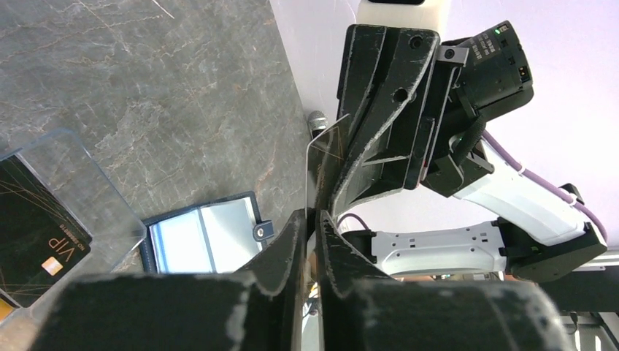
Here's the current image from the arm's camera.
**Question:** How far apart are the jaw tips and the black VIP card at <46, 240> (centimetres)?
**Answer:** About 20.1 cm.

